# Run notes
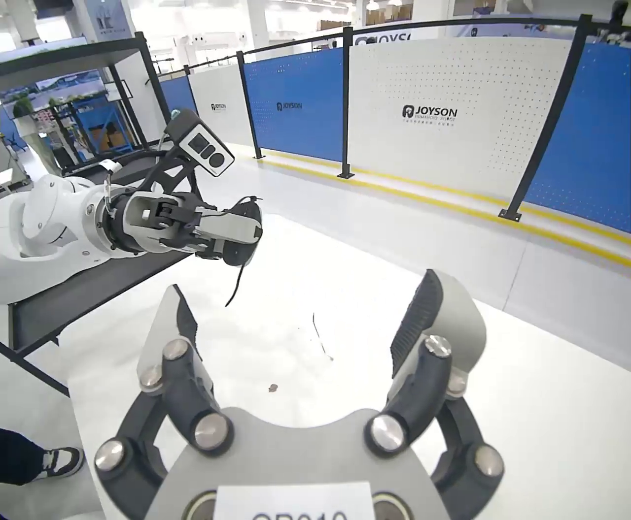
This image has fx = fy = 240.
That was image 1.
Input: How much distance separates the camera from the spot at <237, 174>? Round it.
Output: Depth: 2.5 m.
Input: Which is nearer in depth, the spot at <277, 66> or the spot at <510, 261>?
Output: That's the spot at <510, 261>.
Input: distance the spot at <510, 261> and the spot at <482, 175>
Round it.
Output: That's roughly 0.6 m.
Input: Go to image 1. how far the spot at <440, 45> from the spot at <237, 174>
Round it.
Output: Around 2.0 m, point to point.
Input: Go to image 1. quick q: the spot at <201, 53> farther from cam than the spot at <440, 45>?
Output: yes
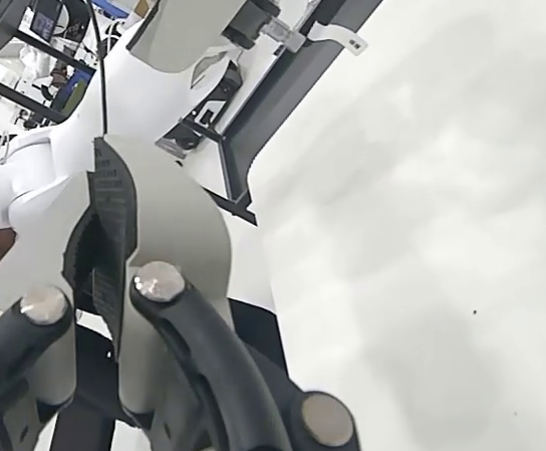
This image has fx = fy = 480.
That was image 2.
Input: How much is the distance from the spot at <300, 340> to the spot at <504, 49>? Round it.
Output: It's about 0.3 m.
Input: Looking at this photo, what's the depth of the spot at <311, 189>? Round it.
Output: Depth: 0.5 m.
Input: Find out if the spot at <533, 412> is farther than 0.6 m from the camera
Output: no
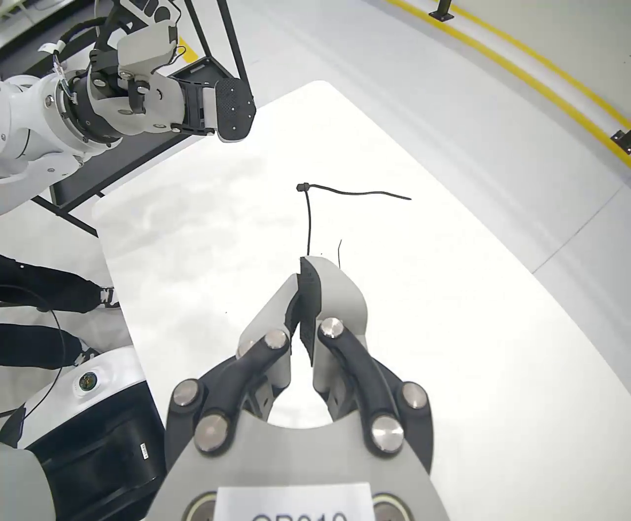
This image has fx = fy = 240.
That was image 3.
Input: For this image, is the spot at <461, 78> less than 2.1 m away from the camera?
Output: yes
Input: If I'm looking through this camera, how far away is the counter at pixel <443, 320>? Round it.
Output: 0.3 m from the camera.
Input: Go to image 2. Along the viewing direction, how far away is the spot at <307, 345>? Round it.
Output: That's 0.4 m.
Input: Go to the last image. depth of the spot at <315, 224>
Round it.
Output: Close to 0.4 m.
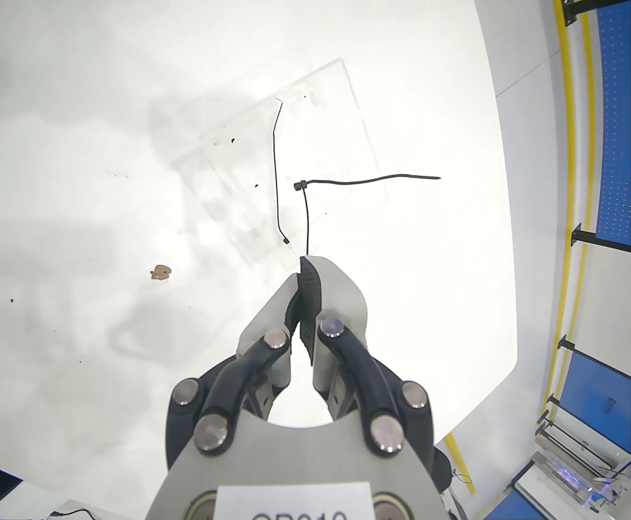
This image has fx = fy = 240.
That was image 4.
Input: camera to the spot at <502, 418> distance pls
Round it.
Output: Estimated at 2.3 m.
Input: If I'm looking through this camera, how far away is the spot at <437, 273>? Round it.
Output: 0.3 m or so.
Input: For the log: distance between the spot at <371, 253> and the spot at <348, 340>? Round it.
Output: My estimate is 0.2 m.
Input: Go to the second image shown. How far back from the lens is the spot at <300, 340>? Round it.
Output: 0.4 m, roughly.
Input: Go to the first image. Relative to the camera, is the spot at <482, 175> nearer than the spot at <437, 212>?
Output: yes
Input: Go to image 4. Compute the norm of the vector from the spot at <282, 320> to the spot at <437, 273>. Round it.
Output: Around 0.3 m.
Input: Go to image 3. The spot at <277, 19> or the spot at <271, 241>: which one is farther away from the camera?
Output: That's the spot at <277, 19>.
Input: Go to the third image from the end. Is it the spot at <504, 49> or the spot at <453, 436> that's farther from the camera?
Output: It's the spot at <504, 49>.
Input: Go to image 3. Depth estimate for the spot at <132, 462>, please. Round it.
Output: 0.5 m or so.
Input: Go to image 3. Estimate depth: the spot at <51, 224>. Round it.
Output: That's 1.3 m.
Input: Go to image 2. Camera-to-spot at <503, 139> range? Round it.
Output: About 0.4 m.
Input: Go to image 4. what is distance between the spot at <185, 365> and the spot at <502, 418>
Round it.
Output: About 3.3 m, straight-line.
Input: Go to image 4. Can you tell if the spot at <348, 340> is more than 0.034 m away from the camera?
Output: yes
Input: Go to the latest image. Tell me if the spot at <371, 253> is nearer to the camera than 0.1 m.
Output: no
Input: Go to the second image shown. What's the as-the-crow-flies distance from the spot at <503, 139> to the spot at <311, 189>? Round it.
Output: roughly 0.2 m
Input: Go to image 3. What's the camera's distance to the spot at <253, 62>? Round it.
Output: I'd estimate 1.5 m.
